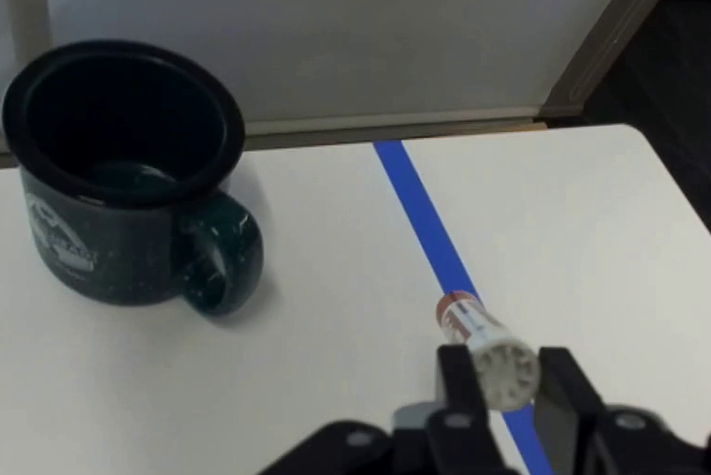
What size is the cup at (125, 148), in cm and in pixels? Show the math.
Physical size ≈ 12.7 cm
Edge pixels: (109, 40), (150, 302)
Size in the image = sqrt((150 - 109)^2 + (302 - 40)^2) = 265 px
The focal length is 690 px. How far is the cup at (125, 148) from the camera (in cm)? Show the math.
Depth = focal length * physical size / size in the image = 690 * 12.7 / 265 = 33.1 cm
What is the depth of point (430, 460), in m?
0.117
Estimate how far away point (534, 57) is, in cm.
164.6
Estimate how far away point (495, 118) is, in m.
1.797
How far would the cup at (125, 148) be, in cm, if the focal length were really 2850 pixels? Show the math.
Depth = focal length * physical size / size in the image = 2850 * 12.7 / 265 = 136.6 cm
